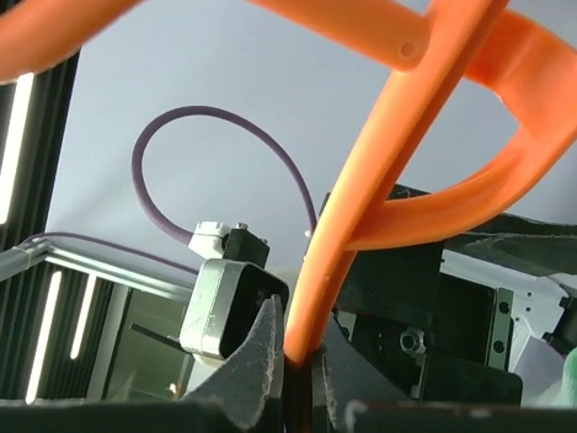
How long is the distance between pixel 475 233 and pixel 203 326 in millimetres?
120

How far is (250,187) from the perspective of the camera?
2.894ft

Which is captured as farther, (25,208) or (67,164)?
(25,208)

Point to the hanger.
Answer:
(377,151)

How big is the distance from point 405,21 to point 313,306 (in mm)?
52

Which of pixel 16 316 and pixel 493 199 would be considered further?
pixel 16 316

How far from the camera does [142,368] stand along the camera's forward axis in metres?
4.291

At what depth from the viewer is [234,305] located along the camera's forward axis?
0.200 m

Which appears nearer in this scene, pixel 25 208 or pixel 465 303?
pixel 465 303

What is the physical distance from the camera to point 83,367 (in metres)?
4.141

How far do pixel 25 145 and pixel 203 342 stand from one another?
9.627ft

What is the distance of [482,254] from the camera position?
21.2 centimetres

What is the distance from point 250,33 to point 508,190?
814 mm

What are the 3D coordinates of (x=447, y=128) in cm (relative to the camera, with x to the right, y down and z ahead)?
(28.2, -15.6, 85.2)

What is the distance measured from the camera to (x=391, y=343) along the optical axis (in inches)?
8.84

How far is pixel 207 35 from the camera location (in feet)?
2.743

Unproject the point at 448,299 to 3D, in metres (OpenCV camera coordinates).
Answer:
(0.082, 0.042, 0.240)

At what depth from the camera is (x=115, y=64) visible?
0.851m
